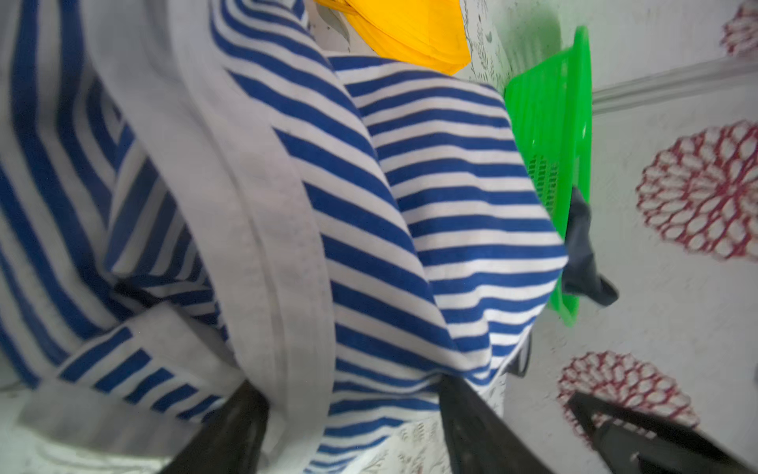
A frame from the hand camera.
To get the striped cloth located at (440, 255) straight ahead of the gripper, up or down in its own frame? up
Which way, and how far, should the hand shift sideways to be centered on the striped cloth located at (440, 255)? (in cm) right: 3.0
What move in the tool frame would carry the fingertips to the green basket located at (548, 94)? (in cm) right: 26.1; up: 8.6; forward: 33.1
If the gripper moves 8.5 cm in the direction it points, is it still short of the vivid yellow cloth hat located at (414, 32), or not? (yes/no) Yes
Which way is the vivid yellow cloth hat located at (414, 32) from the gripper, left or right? right
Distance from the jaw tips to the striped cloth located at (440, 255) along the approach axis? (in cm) 1.8
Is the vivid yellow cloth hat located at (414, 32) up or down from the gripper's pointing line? up
